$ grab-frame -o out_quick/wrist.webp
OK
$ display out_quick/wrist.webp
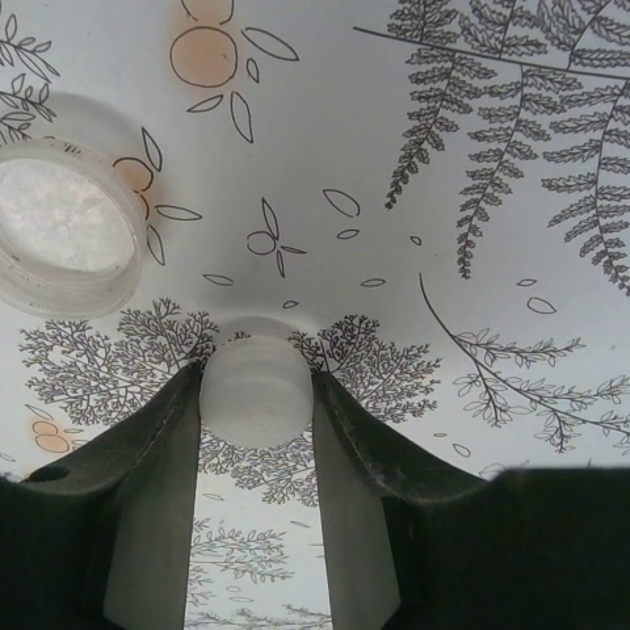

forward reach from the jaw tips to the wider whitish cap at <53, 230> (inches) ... 0.4
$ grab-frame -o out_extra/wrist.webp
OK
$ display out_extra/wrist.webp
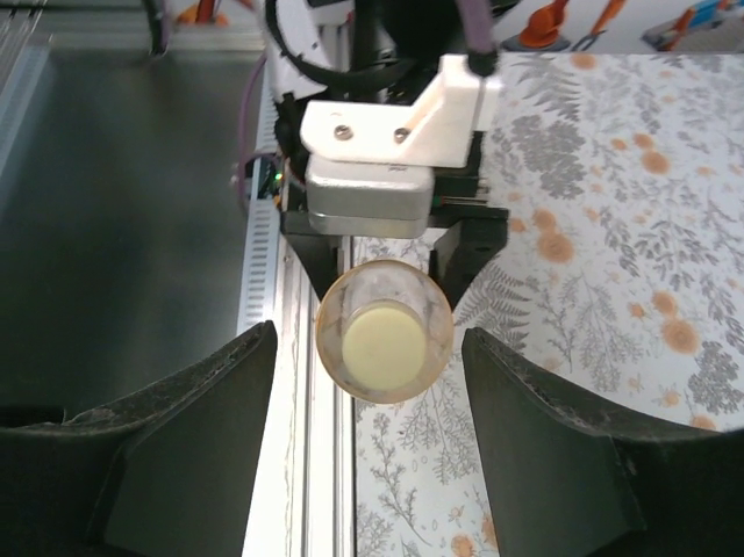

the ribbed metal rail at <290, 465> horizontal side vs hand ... left
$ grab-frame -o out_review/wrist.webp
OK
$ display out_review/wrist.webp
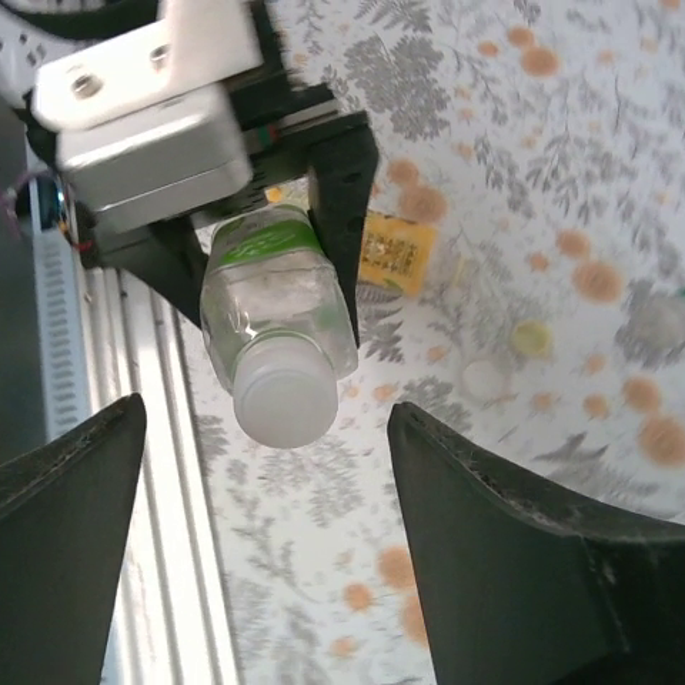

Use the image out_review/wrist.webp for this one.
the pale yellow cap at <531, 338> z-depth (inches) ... 19.3
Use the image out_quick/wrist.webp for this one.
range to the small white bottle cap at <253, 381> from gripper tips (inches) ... 0.6
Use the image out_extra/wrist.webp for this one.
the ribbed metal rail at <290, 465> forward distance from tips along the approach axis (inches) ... 2.7
